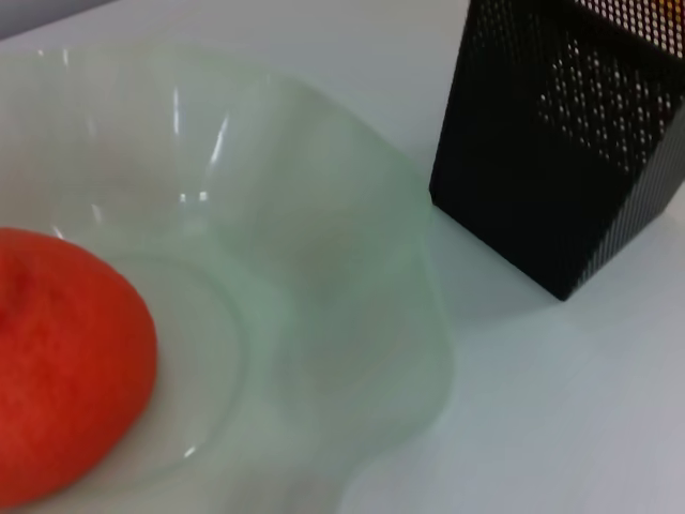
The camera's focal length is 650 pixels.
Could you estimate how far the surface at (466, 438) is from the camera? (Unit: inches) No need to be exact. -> 9
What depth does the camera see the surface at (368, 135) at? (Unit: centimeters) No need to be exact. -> 22
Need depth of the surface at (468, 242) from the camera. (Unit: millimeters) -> 267
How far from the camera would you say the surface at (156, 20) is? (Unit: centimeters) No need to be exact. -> 35
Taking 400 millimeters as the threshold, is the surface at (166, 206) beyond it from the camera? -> No.
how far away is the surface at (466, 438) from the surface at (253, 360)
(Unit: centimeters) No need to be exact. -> 8
